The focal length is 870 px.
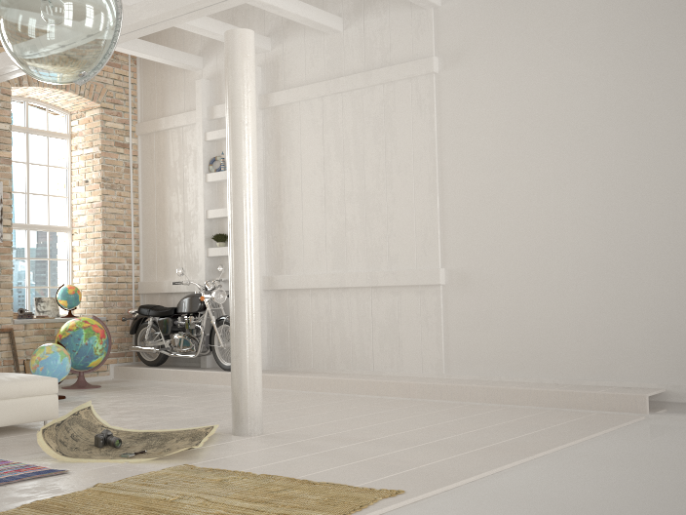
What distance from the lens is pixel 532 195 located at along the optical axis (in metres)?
8.87

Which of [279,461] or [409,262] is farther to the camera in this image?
[409,262]

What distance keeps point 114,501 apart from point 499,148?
235 inches

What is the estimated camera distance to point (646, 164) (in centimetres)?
829

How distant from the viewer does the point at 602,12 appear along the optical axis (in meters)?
8.55

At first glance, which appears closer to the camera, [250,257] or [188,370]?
[250,257]

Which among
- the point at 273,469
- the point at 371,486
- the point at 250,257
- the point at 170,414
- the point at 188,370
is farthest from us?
the point at 188,370

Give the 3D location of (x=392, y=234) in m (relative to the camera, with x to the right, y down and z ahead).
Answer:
(0.52, -0.25, 9.71)

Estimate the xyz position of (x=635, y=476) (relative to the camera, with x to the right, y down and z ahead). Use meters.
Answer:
(1.64, 1.24, 5.22)

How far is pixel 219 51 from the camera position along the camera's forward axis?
1121 cm

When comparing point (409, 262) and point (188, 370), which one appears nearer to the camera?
point (409, 262)

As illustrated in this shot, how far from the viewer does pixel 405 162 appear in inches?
380

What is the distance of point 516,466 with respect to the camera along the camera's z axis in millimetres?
5483

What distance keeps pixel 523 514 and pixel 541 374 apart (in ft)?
15.2

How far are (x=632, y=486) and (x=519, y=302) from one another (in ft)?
13.3

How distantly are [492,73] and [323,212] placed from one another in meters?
2.44

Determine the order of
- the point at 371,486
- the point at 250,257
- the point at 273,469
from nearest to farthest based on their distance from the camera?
the point at 371,486, the point at 273,469, the point at 250,257

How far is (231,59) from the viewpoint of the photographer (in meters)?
6.64

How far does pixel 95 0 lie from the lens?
10.8 ft

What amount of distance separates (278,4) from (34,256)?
4827 mm

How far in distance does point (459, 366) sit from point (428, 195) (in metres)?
1.82

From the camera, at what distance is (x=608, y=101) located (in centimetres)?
850

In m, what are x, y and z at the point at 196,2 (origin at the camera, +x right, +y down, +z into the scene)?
(-1.21, -2.11, 7.11)
